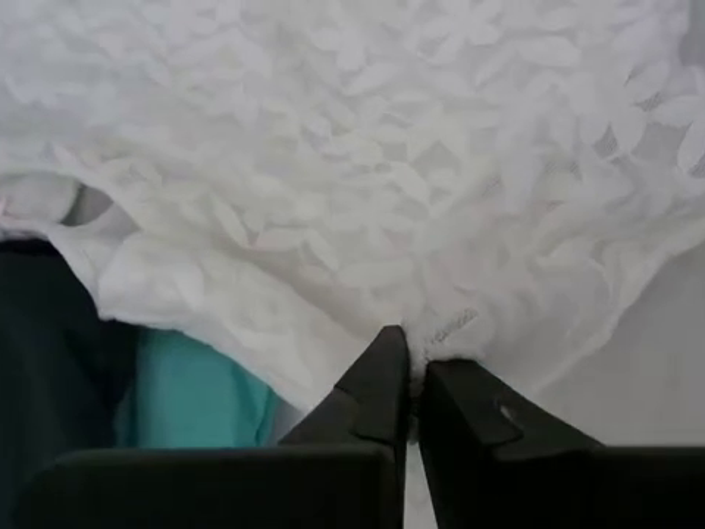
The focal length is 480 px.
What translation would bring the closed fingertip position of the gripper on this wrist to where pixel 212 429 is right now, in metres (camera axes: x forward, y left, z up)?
(0.120, 0.080, -0.059)

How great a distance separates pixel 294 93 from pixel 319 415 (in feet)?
0.681

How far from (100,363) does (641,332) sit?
0.798 feet

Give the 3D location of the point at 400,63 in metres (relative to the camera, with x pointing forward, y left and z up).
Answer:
(0.230, -0.023, 0.097)

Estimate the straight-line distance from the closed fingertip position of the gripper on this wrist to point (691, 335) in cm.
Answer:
16.9

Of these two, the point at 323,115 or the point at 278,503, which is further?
the point at 323,115

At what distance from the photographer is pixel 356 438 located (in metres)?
0.059

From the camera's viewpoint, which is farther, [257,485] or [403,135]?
[403,135]

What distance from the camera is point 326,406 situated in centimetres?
6.9

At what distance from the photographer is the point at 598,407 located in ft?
0.701

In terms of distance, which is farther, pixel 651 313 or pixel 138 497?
pixel 651 313

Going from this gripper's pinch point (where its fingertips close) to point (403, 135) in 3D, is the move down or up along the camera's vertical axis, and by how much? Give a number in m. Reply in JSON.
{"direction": "up", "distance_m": 0.082}

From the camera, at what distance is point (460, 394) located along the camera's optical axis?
7.2 centimetres

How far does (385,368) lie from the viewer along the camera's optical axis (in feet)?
0.271

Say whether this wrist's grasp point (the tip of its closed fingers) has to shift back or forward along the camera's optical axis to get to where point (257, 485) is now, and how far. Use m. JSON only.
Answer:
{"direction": "back", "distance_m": 0.074}

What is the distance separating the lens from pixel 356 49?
23.4cm

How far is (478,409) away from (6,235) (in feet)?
0.879

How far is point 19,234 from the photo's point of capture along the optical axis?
24.6 cm

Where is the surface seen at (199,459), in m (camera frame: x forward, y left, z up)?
(0.035, 0.011, -0.014)

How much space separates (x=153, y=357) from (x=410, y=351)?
182 mm

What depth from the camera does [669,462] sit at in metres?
0.034

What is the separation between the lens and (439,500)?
0.263ft

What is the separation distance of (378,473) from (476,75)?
0.721ft

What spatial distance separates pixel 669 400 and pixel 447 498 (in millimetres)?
185

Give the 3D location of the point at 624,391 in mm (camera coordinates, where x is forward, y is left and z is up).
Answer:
(211, -124, -58)
